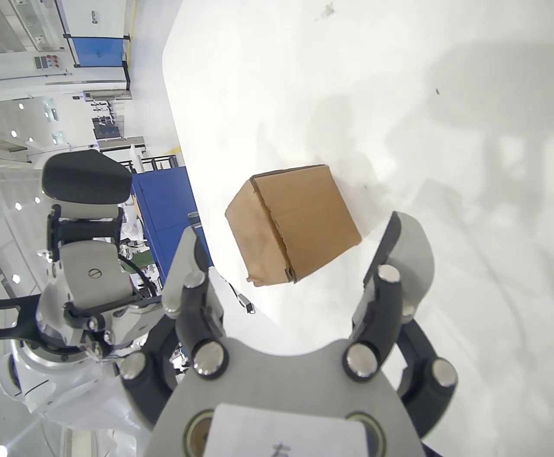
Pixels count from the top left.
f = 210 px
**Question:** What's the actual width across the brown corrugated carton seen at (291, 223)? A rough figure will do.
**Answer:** 106mm.

